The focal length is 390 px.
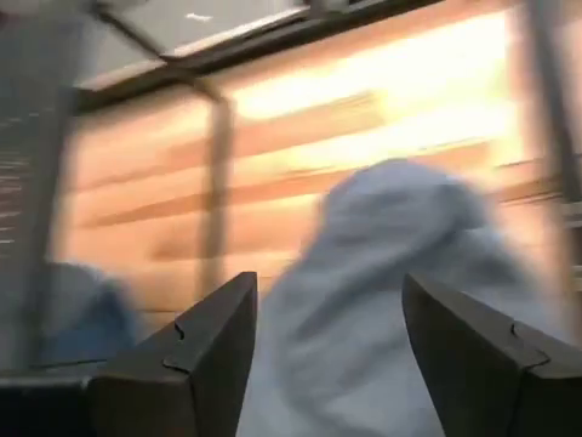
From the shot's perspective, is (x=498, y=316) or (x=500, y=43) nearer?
(x=498, y=316)

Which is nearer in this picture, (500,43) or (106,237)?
(500,43)

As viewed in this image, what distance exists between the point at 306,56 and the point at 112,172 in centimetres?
23.7

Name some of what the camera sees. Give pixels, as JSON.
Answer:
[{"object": "blue-grey hat", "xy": [388, 291]}]

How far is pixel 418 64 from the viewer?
1.005 ft

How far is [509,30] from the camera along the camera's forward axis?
0.281 metres

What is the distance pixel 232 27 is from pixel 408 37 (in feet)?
0.557

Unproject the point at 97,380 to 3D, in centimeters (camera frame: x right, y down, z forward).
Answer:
(-1.8, 1.5, 3.6)

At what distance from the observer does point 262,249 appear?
0.329m

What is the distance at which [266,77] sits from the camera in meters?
0.368

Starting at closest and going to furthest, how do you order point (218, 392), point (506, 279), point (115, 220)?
1. point (218, 392)
2. point (506, 279)
3. point (115, 220)

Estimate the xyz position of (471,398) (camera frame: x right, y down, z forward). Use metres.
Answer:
(0.034, 0.033, 0.072)

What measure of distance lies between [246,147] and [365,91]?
11.5cm

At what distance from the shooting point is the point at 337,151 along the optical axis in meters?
0.319

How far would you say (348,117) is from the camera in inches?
12.65

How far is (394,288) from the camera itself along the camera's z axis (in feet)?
0.759

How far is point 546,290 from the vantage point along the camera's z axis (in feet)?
0.777

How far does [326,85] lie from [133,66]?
0.231 meters
